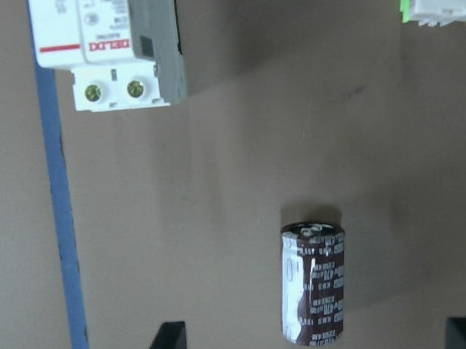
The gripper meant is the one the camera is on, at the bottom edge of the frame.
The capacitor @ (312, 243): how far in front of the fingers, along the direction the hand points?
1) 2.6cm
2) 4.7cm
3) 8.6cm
2
